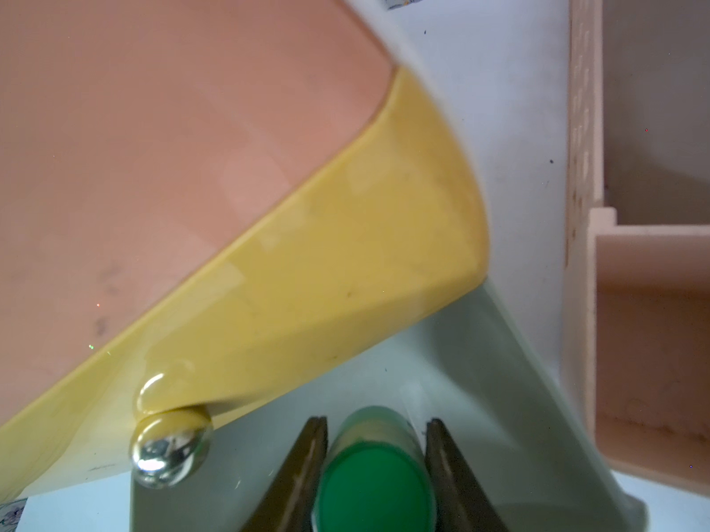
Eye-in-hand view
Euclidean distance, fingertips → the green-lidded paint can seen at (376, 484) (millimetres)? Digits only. 25
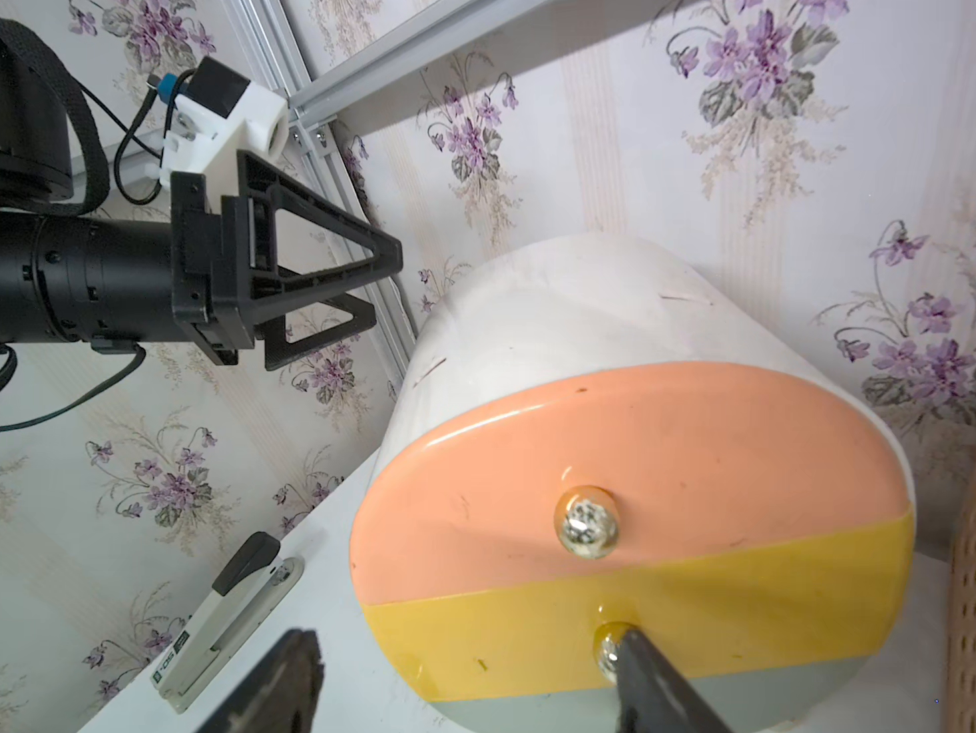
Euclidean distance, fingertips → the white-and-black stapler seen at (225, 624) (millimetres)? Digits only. 427
